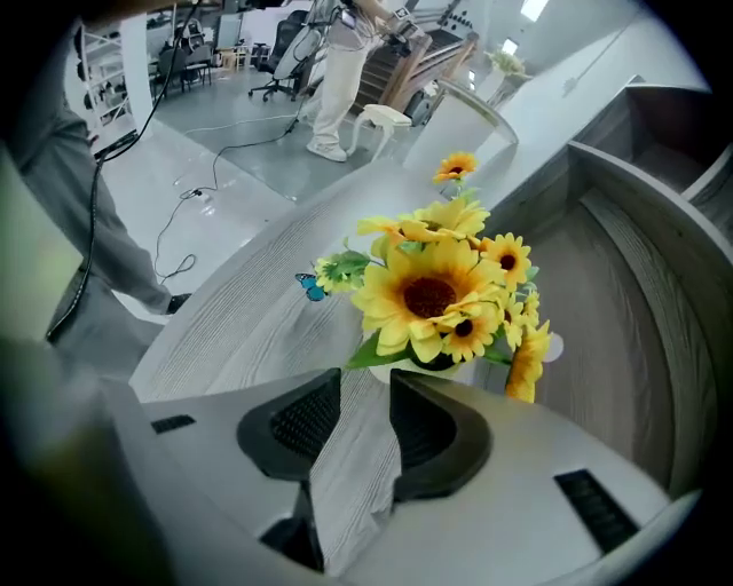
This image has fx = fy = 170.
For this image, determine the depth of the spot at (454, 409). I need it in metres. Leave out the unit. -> 0.061
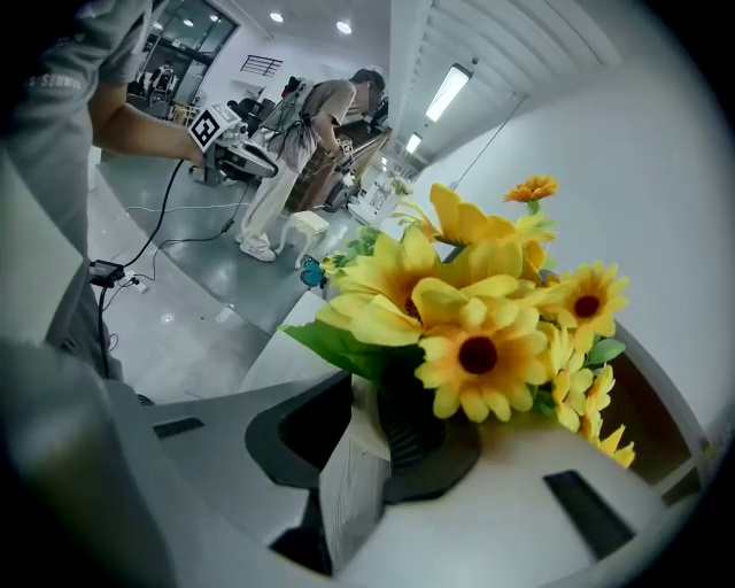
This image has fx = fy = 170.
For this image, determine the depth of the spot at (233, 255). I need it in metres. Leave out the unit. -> 1.062
